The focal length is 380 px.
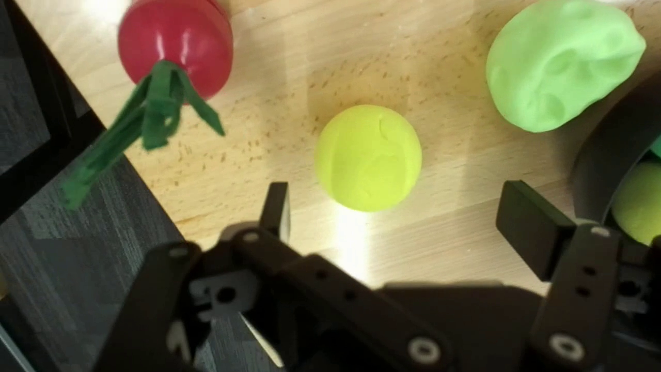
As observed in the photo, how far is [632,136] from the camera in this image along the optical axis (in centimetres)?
17.9

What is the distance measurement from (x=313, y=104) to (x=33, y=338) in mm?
1660

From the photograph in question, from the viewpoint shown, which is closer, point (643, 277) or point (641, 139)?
point (643, 277)

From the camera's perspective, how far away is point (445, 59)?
21.6 centimetres

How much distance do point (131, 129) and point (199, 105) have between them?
1.03 inches

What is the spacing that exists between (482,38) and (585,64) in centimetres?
5.5

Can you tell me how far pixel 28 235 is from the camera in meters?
1.14

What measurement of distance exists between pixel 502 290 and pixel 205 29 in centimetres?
15.1

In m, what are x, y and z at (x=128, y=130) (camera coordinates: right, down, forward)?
(-0.071, -0.020, 0.134)

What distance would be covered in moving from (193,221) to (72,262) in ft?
3.96

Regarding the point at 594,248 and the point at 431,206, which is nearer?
the point at 594,248

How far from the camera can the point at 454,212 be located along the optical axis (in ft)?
0.87

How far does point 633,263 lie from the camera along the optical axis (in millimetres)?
106

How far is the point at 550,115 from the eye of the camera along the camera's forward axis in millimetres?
190

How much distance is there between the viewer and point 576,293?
0.270ft

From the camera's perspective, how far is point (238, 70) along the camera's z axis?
0.22m

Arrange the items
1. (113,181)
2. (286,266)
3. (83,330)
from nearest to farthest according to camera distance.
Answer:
(286,266) < (113,181) < (83,330)

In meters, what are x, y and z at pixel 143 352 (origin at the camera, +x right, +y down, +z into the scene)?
(-0.036, 0.032, 0.073)

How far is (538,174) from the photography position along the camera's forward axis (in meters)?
0.25

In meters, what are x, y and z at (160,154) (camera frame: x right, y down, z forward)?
(-0.108, -0.021, 0.240)

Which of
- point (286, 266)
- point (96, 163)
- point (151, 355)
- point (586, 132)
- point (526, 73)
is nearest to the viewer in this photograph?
point (151, 355)

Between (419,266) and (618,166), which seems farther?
(419,266)

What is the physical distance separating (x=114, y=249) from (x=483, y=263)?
1.20 meters
